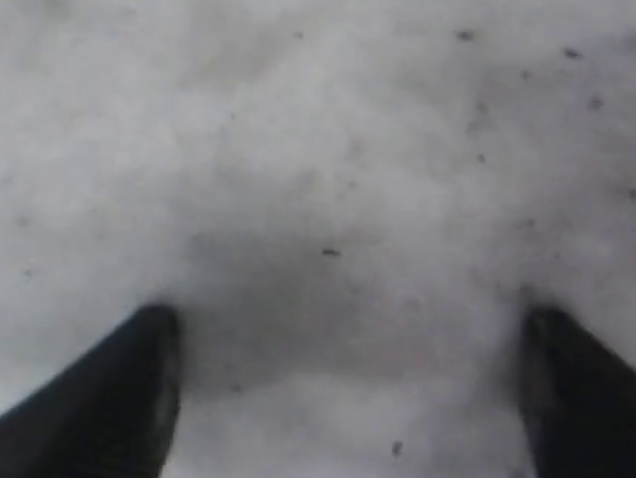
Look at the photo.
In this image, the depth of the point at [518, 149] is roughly 0.10 m.
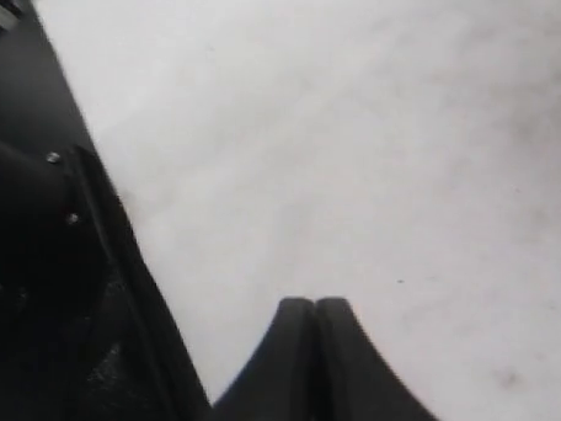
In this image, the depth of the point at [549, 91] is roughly 0.28 m.
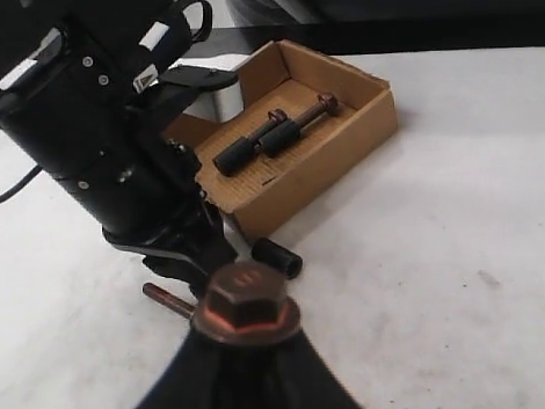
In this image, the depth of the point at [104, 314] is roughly 0.42 m.
